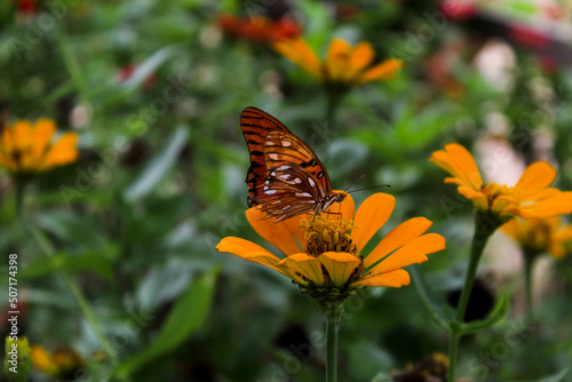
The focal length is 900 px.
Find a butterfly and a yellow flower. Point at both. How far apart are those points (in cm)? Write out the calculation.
Butterfly: at (283, 169), depth: about 31.3 cm
Yellow flower: at (340, 246), depth: about 31.2 cm
Difference across the image: about 3.3 cm
Depth difference = 31.3 - 31.2 = 0.1 cm
Distance = sqrt(difference across the image^2 + depth difference^2) = sqrt(3.3^2 + 0.1^2) = 3.3 cm
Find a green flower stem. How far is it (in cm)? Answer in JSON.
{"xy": [78, 296], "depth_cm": 39.7}
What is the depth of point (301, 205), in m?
0.319
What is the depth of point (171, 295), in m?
0.459
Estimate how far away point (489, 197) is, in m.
0.319
